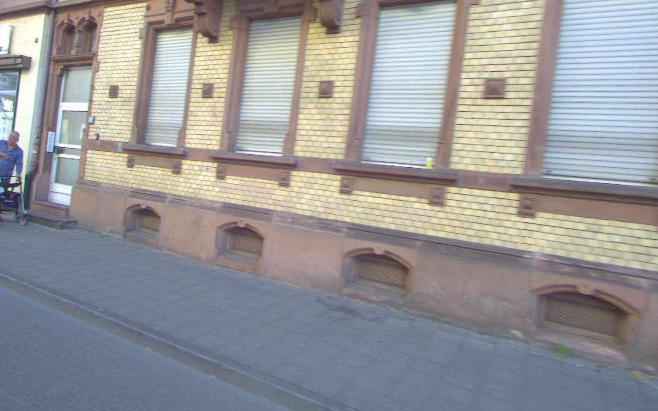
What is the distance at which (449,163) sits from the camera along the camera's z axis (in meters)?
5.32

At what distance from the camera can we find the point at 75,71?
357 inches

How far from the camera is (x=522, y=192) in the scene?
4.94 meters

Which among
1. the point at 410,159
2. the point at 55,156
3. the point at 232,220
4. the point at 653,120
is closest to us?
the point at 653,120

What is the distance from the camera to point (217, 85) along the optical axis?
6950mm

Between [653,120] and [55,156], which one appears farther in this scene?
[55,156]

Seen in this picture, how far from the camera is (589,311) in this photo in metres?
4.77

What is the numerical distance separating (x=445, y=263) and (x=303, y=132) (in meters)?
2.64

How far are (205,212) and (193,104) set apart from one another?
1821 millimetres

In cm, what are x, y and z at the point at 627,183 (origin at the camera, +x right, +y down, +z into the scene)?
(314, -23, 477)

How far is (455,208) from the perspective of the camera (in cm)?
529

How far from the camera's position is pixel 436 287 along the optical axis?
5.23 m

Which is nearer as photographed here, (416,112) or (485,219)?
(485,219)

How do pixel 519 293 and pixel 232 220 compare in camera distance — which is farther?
pixel 232 220

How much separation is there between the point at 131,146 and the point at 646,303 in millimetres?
7770

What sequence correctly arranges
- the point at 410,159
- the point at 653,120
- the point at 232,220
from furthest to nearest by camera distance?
the point at 232,220 → the point at 410,159 → the point at 653,120

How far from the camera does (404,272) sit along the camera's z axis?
18.5 ft

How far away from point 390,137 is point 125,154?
5.11 meters

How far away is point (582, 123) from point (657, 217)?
1.17 metres

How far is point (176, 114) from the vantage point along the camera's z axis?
761cm

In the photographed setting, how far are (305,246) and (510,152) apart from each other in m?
2.83

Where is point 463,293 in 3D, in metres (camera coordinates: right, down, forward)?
(1.53, 0.97, 5.08)

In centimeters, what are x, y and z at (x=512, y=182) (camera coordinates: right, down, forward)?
(204, -25, 494)
